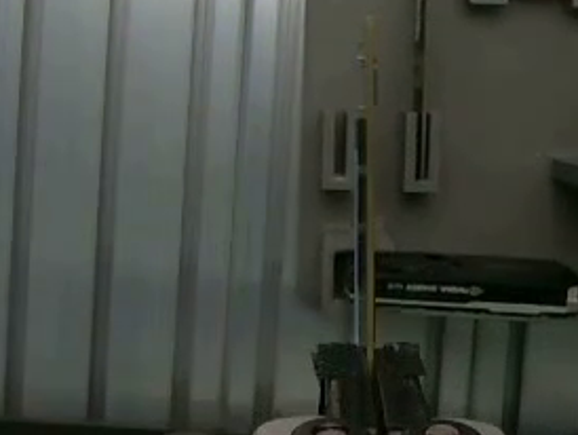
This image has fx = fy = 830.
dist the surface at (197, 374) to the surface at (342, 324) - 72mm
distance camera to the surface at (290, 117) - 387mm
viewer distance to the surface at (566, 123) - 379mm
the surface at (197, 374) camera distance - 403mm
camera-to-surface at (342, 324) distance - 400mm
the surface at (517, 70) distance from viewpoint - 375mm
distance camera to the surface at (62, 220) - 394mm
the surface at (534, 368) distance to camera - 407mm
